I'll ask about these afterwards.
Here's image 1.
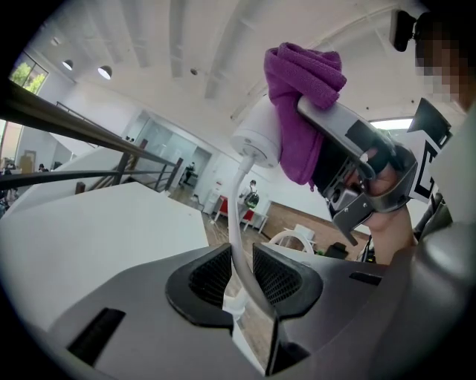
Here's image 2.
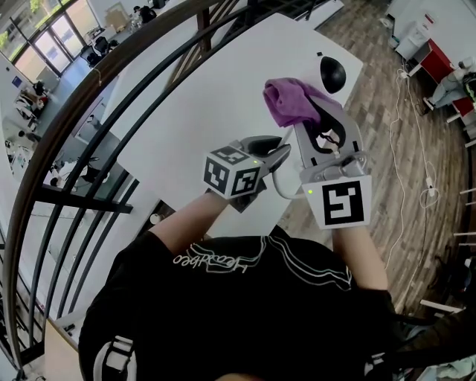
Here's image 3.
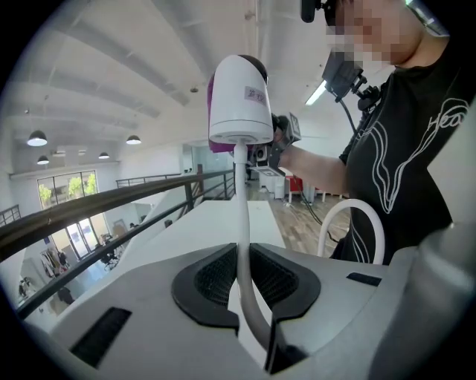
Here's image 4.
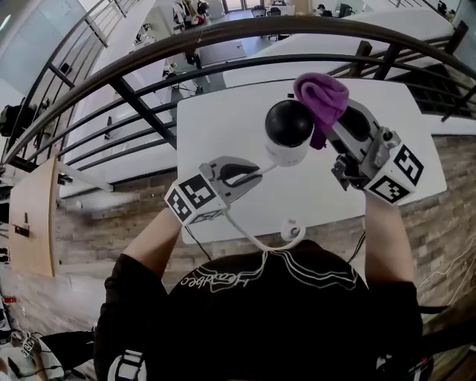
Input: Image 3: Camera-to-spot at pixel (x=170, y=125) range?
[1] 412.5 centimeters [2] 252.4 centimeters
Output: 1
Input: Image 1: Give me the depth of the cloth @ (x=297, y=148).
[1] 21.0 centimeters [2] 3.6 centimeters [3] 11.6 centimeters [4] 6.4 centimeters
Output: 3
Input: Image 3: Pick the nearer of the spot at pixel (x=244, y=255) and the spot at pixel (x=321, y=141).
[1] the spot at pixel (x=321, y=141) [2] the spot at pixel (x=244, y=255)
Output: 2
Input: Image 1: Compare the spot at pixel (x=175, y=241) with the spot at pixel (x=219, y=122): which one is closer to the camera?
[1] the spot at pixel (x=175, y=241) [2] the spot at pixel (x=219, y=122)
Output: 1
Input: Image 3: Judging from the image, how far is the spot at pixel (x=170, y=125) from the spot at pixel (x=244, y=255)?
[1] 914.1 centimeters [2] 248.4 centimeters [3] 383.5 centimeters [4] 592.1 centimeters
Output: 4
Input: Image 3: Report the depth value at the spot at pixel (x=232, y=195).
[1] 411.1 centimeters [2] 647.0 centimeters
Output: 1
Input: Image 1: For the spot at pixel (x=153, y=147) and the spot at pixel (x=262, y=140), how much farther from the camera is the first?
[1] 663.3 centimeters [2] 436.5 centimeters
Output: 2
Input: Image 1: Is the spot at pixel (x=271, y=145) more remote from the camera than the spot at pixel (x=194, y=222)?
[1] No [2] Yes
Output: 1
